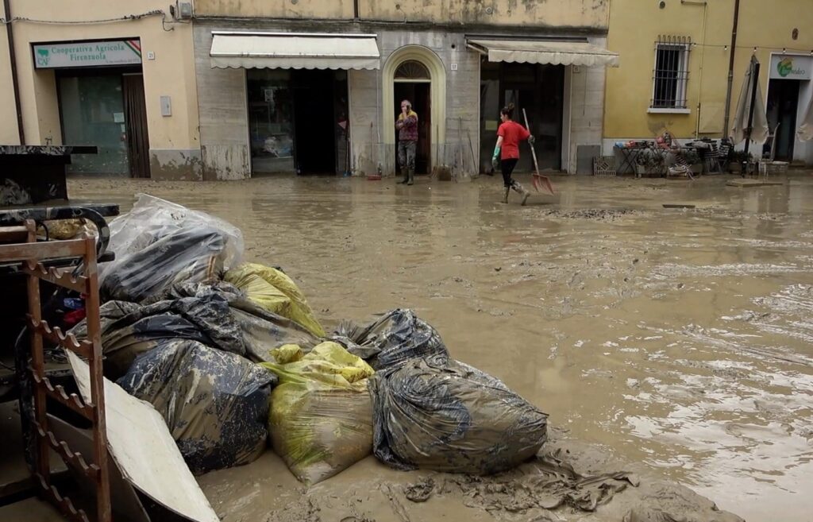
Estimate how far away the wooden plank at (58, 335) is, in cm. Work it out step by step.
Edges: (28, 324), (96, 353)
Real span: about 20.4 cm
Span in pixels = sqrt((96 - 28)^2 + (353 - 324)^2) = 74 px
Focal length: about 670 px
Depth = focal length * real span / span in pixels = 670 * 20.4 / 74 = 184.7 cm
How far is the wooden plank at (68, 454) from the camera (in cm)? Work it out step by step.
Edges: (34, 425), (100, 479)
Real span: about 24.8 cm
Span in pixels = sqrt((100 - 34)^2 + (479 - 425)^2) = 85 px
Depth = focal length * real span / span in pixels = 670 * 24.8 / 85 = 195.5 cm
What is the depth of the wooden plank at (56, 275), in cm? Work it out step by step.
Edges: (23, 270), (88, 271)
Real span: about 17.3 cm
Span in pixels = sqrt((88 - 23)^2 + (271 - 270)^2) = 65 px
Depth = focal length * real span / span in pixels = 670 * 17.3 / 65 = 178.3 cm
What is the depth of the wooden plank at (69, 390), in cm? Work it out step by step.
Edges: (71, 374), (71, 423)
Real span: about 13.8 cm
Span in pixels = 423 - 374 = 49 px
Depth = focal length * real span / span in pixels = 670 * 13.8 / 49 = 188.7 cm
